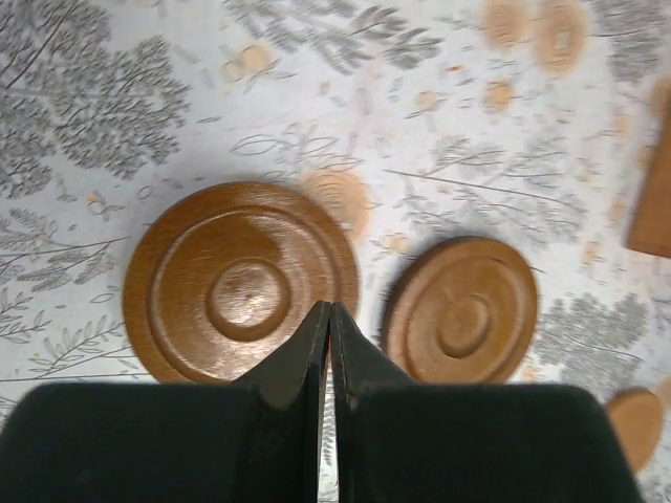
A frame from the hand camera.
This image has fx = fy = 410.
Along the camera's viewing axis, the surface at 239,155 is 7.2 in out.
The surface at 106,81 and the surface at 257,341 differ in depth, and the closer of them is the surface at 106,81.
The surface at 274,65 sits 7.1 in from the camera.
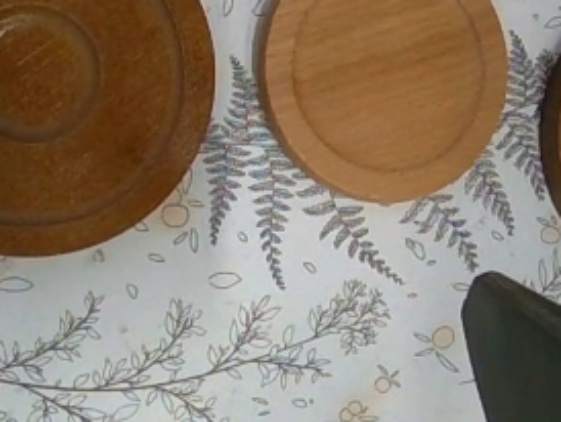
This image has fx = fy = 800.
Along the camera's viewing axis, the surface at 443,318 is 11.2 in out.
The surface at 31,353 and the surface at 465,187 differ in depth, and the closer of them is the surface at 31,353.
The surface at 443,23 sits 10.7 in from the camera.
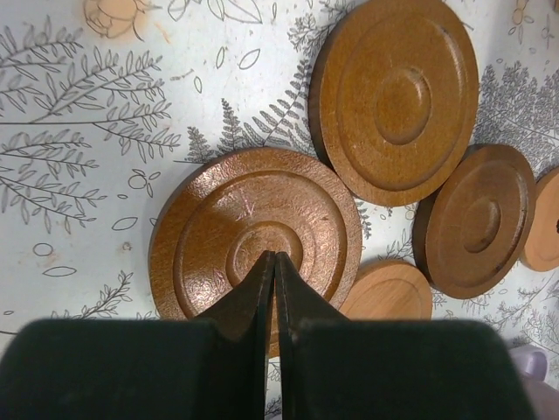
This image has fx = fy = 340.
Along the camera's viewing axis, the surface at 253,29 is 5.8 in out.
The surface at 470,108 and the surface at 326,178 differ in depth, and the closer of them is the surface at 326,178.
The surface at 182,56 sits 5.5 in from the camera.
